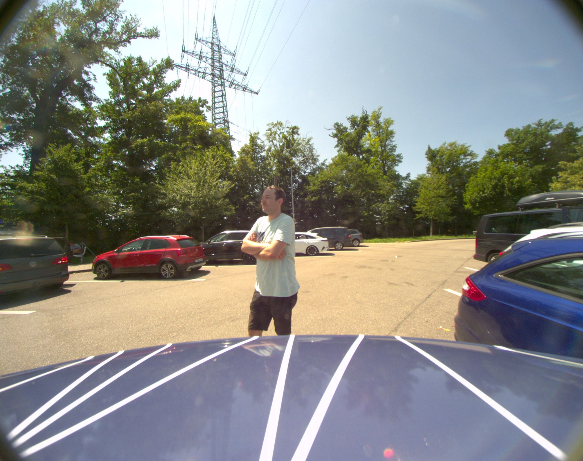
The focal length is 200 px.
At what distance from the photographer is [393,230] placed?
1391 inches

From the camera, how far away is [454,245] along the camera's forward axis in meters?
17.3

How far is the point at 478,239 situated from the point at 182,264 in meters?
10.0

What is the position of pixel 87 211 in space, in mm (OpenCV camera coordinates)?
(-12375, -1287, 12371)

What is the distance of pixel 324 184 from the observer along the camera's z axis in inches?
1216

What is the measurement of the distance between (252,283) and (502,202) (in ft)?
110

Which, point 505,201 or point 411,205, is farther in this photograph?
point 411,205

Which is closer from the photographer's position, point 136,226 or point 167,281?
point 167,281

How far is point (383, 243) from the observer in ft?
66.4

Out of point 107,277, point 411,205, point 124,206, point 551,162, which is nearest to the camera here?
point 107,277

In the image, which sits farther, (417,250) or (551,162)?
(551,162)

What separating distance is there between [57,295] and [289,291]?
8.03 m

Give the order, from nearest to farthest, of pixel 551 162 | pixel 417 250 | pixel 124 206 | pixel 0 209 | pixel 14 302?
pixel 14 302 → pixel 417 250 → pixel 0 209 → pixel 124 206 → pixel 551 162

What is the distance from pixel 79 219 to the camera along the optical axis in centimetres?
1182

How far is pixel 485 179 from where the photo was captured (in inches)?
978

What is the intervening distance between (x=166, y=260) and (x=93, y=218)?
10715mm

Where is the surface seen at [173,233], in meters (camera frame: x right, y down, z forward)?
(-12.09, 0.09, 20.87)

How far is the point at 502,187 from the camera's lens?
2375 cm

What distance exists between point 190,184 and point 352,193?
794 inches

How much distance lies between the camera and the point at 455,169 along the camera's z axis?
121 feet

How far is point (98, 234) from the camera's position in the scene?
1914 cm

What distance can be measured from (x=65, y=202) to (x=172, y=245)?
972 centimetres

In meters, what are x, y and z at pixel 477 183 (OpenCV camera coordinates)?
(23.63, -6.34, 26.20)
